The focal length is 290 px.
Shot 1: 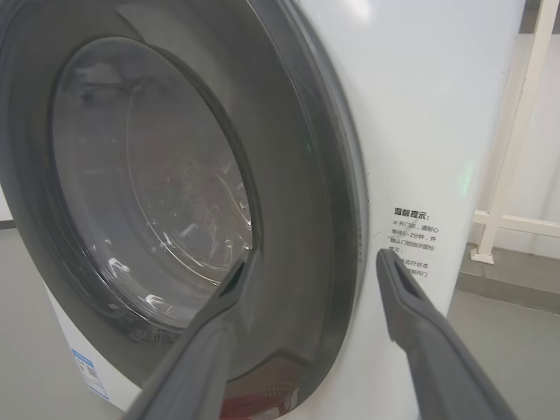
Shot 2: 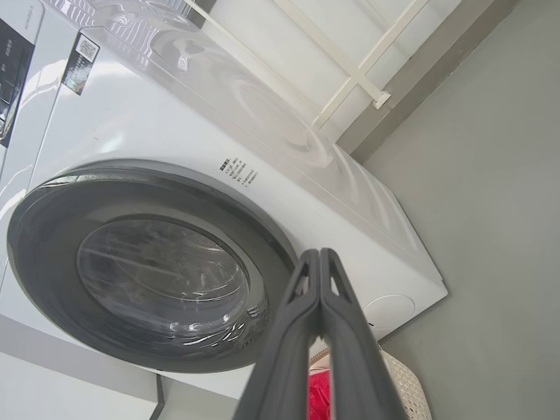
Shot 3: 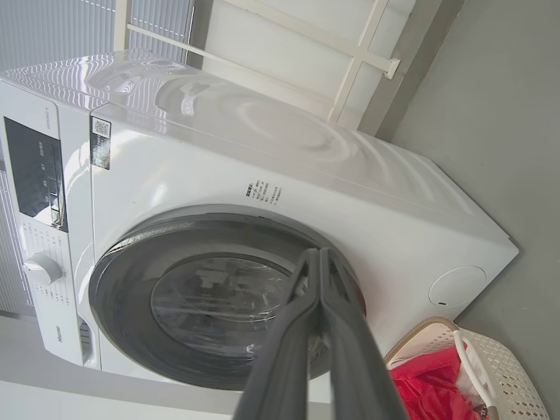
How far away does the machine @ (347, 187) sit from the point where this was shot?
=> Approximately 42 cm.
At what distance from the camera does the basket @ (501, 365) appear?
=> It's about 36 cm away.
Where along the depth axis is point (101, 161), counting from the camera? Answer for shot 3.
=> 40 cm.
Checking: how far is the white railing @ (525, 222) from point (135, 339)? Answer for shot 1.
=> They're about 102 cm apart.
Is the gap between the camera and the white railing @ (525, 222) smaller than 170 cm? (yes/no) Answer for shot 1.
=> yes
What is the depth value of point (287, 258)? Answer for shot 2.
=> 41 cm, roughly.
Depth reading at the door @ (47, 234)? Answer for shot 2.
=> The depth is 43 cm.
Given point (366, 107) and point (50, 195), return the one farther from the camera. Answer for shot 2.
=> The more distant is point (366, 107).
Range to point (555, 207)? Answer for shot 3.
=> Its depth is about 45 cm.
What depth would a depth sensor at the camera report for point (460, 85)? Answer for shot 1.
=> Roughly 15 cm.
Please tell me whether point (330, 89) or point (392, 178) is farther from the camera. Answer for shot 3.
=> Point (330, 89) is the more distant one.
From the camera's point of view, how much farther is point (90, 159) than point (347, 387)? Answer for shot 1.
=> 12 cm farther.
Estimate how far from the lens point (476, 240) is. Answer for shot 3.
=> It's roughly 42 cm from the lens.
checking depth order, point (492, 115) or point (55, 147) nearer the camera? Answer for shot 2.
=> Point (55, 147), I think.
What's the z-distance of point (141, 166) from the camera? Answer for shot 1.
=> 37 cm or so.
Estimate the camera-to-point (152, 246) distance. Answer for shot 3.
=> 42 cm, roughly.
